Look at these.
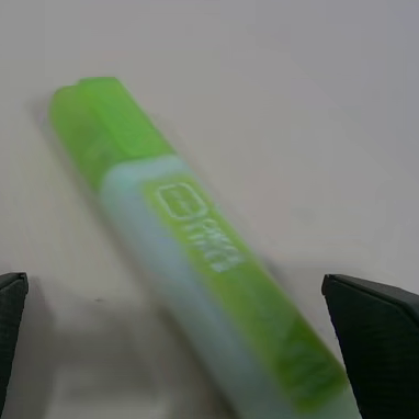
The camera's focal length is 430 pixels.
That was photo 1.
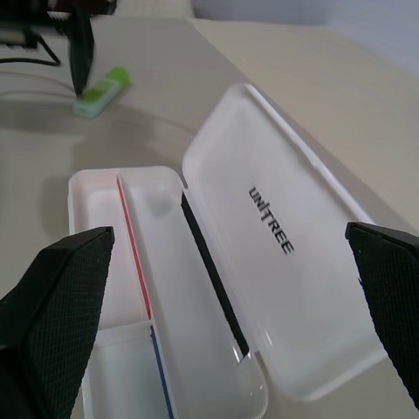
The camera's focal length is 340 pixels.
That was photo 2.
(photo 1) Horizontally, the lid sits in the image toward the left.
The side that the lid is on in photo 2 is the right.
